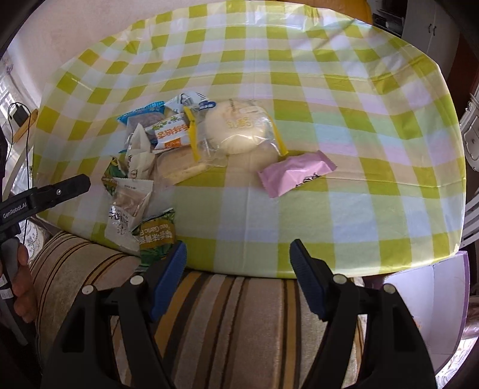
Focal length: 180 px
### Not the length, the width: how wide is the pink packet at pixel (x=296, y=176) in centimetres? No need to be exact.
About 3 centimetres.

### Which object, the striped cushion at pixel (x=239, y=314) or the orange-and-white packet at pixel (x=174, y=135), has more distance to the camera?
The orange-and-white packet.

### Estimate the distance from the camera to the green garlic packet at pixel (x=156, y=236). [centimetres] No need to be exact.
About 15 centimetres.

